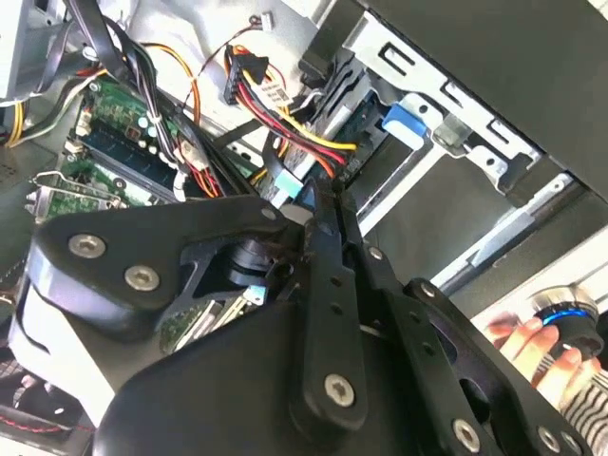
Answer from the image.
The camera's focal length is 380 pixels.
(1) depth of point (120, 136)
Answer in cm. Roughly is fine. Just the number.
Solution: 30
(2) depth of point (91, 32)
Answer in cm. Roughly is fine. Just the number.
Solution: 17
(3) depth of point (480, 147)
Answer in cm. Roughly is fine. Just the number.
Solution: 14
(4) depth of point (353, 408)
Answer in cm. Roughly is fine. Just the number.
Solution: 6
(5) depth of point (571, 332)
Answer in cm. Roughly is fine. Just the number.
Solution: 36
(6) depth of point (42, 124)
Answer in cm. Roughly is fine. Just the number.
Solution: 30
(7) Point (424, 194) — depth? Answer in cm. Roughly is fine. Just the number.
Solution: 27
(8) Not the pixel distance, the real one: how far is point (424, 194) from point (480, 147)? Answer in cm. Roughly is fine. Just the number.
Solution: 12
